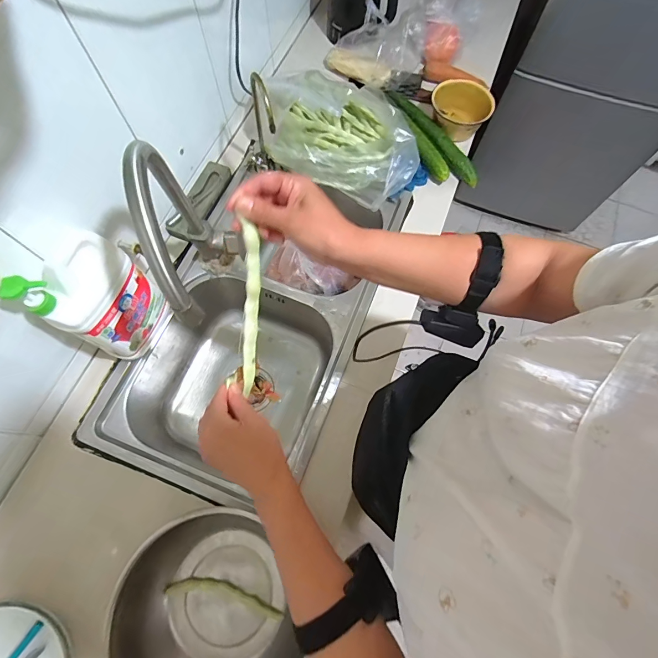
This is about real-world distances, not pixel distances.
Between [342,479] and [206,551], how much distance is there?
25.0 centimetres

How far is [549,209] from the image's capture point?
5.579 feet

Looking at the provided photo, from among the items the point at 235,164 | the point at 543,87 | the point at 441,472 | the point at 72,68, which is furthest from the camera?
the point at 543,87

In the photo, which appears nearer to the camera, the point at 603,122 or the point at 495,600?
the point at 495,600

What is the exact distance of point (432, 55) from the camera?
1.00 meters

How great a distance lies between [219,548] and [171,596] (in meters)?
0.09

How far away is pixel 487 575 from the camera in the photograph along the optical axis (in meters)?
0.23

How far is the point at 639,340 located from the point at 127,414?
29.29 inches

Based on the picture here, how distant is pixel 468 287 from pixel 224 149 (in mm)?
757

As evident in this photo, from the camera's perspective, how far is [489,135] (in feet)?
4.91

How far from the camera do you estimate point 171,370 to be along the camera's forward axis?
31.92 inches

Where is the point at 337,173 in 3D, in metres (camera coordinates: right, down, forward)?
(0.019, -0.344, 0.813)

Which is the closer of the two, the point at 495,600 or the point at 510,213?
the point at 495,600

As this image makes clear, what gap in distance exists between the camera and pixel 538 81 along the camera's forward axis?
1.24 metres

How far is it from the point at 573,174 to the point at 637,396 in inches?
65.94

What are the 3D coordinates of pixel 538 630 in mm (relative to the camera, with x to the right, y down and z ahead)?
(108, 156, 191)

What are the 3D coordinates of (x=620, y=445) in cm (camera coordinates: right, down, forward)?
(16.4, 6.6, 20.8)

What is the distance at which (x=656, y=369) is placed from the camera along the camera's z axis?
0.21 meters

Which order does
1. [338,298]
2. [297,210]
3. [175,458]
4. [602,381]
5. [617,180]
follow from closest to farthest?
1. [602,381]
2. [297,210]
3. [175,458]
4. [338,298]
5. [617,180]

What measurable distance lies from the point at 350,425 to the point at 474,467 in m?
0.38

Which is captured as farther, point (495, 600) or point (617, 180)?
point (617, 180)

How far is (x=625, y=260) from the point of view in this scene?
28.3cm

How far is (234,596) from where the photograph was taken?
0.58m
